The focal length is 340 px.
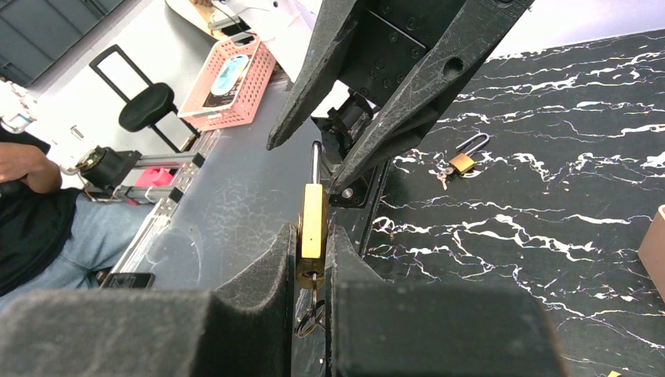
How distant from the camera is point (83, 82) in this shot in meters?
1.851

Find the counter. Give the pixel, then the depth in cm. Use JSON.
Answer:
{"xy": [549, 204], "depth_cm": 43.4}

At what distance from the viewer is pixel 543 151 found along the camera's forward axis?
0.480 m

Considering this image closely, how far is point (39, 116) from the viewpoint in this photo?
0.767 meters

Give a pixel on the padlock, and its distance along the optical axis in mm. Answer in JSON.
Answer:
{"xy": [312, 220], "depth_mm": 126}

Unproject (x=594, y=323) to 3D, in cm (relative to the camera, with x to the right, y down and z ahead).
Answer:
(26.8, 13.5, 34.4)

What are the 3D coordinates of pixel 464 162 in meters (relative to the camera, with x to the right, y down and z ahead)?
(0.199, -0.044, 0.514)

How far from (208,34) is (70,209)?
1.983 metres

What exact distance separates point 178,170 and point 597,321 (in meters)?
0.882

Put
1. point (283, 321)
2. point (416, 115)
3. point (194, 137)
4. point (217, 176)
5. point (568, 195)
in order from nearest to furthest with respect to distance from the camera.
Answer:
point (283, 321) < point (416, 115) < point (568, 195) < point (217, 176) < point (194, 137)

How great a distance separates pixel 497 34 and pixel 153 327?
6.47 inches

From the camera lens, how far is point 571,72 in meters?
0.540

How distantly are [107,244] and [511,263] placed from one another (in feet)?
3.216

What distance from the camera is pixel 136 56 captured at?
2.095 metres

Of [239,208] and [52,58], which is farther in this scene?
[52,58]

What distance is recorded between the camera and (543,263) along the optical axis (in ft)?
1.301

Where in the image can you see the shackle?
(316, 157)

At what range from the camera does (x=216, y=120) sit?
89.6 cm

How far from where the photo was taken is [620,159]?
0.428 m

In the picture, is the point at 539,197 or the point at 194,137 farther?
the point at 194,137
